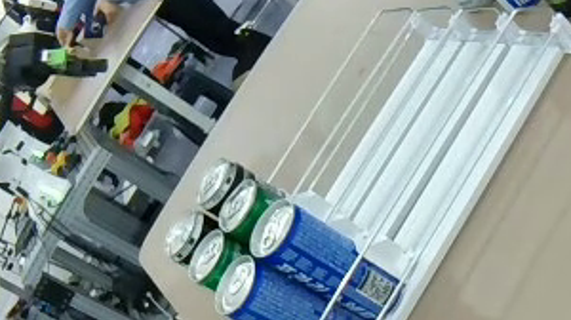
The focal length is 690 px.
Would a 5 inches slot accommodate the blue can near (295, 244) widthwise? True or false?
True
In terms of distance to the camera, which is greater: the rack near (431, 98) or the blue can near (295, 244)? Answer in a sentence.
Measured from the camera, the farther of the rack near (431, 98) and the blue can near (295, 244) is the rack.
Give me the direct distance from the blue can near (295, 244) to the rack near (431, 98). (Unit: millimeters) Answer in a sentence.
The straight-line distance between the blue can near (295, 244) and the rack near (431, 98) is 278 millimeters.
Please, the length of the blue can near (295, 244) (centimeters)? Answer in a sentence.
In the real world, the longest dimension of the blue can near (295, 244) is about 13.1 centimeters.
